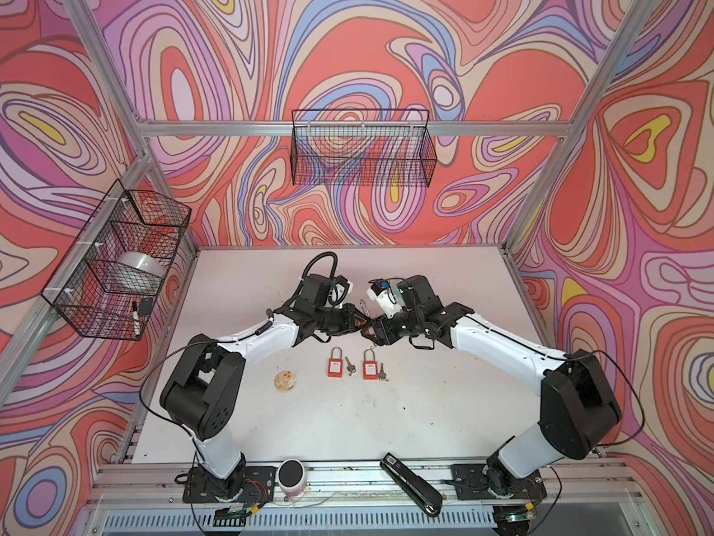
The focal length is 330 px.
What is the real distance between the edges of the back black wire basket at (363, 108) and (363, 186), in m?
0.24
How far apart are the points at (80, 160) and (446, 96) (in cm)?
90.6
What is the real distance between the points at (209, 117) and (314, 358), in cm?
73.3
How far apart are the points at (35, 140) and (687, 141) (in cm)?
124.1
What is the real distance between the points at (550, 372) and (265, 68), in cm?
90.0
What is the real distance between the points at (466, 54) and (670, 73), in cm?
41.3
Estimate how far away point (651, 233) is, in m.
0.71
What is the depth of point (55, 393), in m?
0.66
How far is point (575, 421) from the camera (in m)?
0.44
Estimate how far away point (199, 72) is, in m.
0.84
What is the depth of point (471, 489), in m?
0.73
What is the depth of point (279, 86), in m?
0.87
